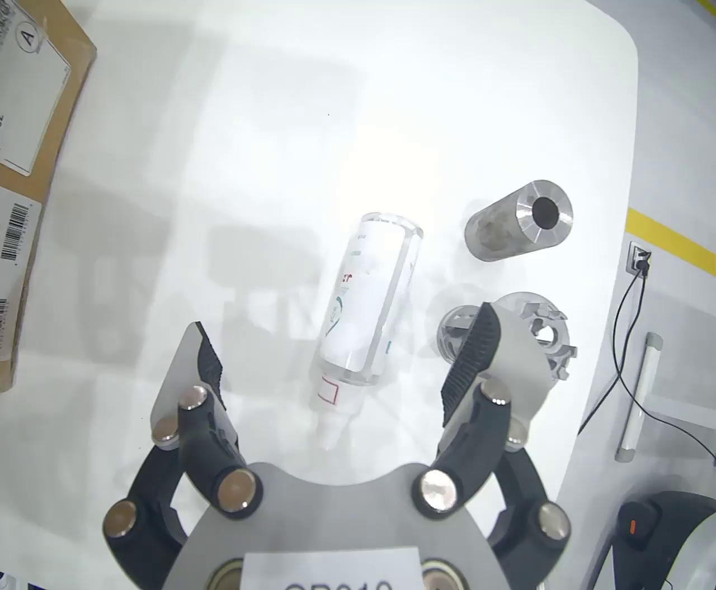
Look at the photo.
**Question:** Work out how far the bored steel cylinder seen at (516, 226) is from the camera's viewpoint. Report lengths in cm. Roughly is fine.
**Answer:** 14 cm

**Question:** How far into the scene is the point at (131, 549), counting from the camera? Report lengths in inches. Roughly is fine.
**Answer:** 2 in

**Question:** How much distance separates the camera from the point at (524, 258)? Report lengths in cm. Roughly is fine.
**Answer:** 20 cm

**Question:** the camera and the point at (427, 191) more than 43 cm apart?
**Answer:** No

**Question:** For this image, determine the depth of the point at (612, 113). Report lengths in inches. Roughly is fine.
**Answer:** 8 in

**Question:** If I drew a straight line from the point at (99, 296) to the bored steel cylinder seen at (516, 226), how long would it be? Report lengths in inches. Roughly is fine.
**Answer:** 10 in

